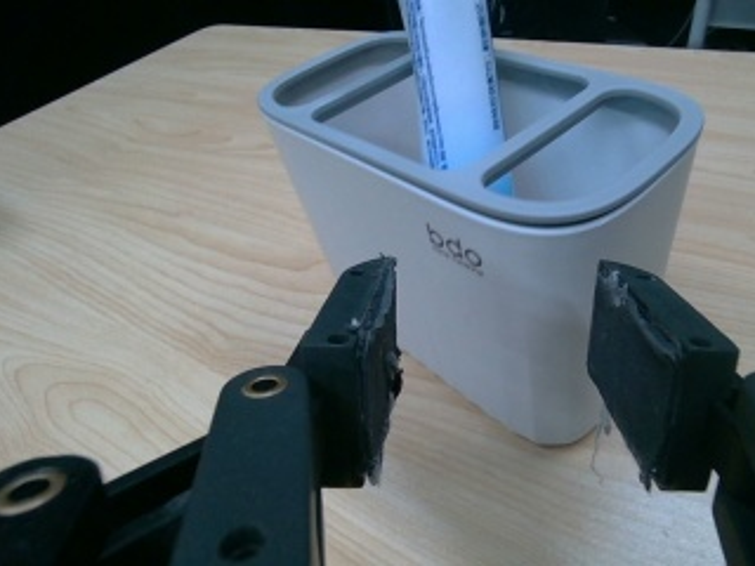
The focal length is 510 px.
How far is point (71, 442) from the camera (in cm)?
22.8
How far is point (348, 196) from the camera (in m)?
0.170
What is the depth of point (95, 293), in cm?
30.2
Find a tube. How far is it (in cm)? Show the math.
Location: (456, 81)
Opposite edges: (419, 86), (493, 75)
Size in pixels = √((493 - 419)² + (86 - 75)²) = 75 px
True size ≈ 2.4 cm
Depth = focal length · true size / size in pixels = 510 · 2.4 / 75 = 16.3 cm
